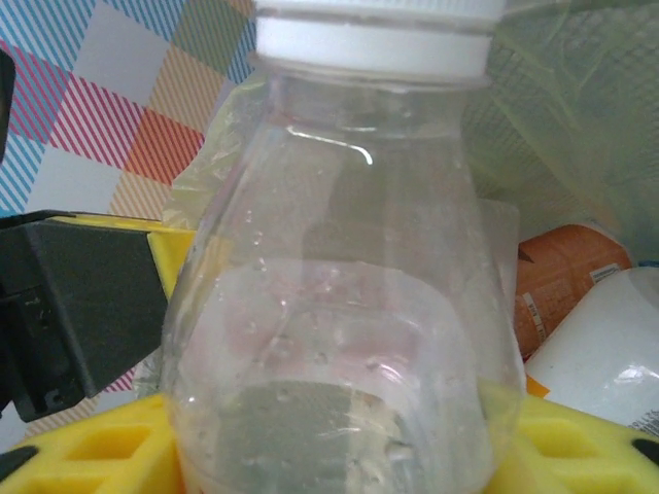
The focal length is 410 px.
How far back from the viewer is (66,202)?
496 millimetres

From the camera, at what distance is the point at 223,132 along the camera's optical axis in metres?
0.144

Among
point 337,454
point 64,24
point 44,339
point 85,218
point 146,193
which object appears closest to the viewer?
point 337,454

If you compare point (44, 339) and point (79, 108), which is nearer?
point (44, 339)

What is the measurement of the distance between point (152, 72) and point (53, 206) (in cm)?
20.7

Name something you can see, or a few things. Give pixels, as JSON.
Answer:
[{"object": "clear bottle", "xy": [330, 257]}]

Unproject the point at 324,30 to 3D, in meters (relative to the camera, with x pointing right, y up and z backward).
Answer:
(0.000, 0.035, -0.064)

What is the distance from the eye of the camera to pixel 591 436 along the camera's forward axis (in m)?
0.064

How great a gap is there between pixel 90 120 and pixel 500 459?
1.824ft

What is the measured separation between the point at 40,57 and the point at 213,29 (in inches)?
8.36

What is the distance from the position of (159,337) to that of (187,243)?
3.3 cm

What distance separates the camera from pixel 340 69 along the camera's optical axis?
6.6cm

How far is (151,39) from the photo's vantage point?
1.631 feet

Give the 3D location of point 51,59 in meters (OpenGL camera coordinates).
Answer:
(-0.298, 0.207, -0.438)

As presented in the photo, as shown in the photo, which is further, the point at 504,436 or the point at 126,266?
the point at 126,266

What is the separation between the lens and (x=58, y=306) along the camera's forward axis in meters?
0.124

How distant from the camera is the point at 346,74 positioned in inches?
2.64

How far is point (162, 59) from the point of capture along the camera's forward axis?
51.3cm
